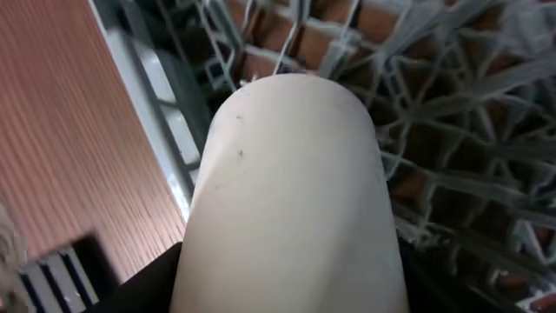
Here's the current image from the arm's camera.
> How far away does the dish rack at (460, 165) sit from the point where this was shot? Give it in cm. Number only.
22.3
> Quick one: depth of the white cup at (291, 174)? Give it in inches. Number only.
2.8
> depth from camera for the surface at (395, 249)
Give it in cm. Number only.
7.5
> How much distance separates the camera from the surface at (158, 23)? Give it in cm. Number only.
20.9
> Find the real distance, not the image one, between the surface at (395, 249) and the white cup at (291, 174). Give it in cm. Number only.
3.5
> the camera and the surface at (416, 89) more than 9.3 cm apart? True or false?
True.
